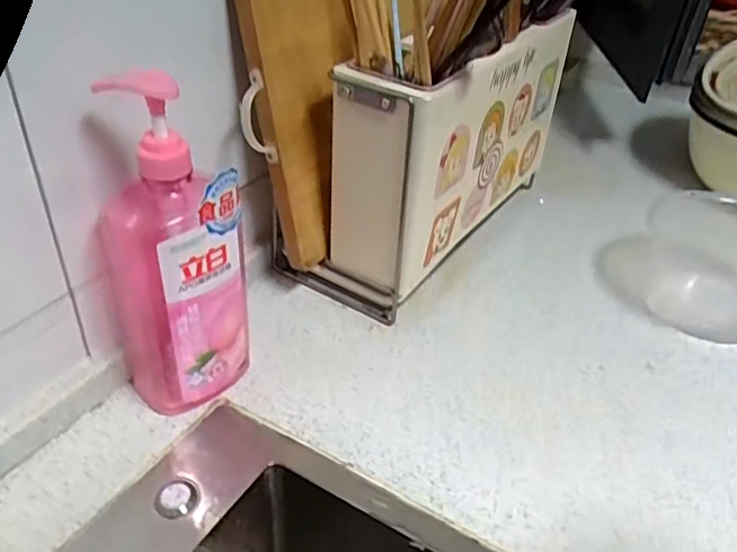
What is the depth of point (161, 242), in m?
0.441
